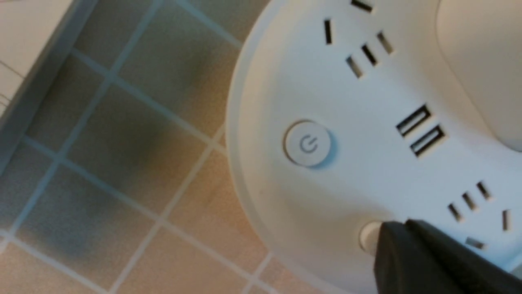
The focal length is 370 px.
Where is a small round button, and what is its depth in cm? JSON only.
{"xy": [368, 236], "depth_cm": 12.6}
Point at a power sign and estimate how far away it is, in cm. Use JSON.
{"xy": [307, 143], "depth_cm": 11.9}
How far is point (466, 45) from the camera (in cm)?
10.6
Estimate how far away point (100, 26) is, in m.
0.141
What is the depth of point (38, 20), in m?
0.101
